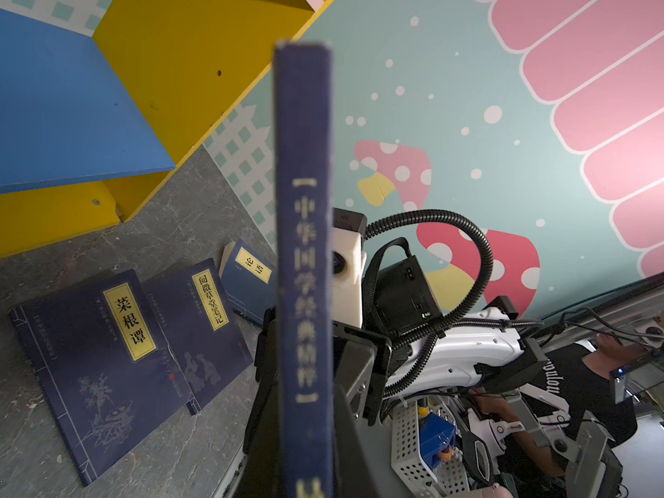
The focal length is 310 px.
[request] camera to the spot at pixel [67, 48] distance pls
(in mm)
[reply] It's 334 millimetres away.
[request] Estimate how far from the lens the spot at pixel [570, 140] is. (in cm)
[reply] I'd say 59.9 centimetres.
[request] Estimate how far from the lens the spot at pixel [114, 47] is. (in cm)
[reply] 37.3 centimetres from the camera.
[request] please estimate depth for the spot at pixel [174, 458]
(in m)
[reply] Maybe 0.369 metres.
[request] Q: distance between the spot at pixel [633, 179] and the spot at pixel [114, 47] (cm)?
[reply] approx 87.9 centimetres
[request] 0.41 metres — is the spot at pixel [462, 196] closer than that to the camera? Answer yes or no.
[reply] no
